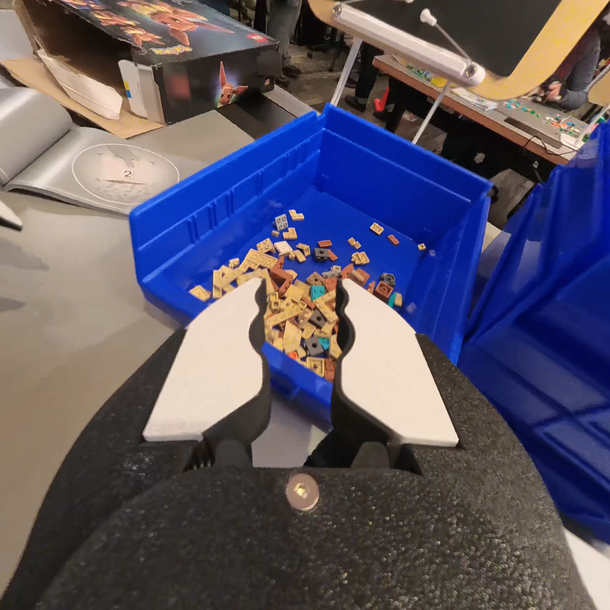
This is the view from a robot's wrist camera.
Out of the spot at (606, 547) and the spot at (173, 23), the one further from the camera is the spot at (173, 23).
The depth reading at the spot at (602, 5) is 10.4 inches.
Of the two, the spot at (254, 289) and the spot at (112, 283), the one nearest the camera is the spot at (254, 289).
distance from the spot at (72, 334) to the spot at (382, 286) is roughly 11.4 inches
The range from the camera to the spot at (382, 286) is 12.1 inches.
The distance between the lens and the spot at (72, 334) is 8.6 inches.
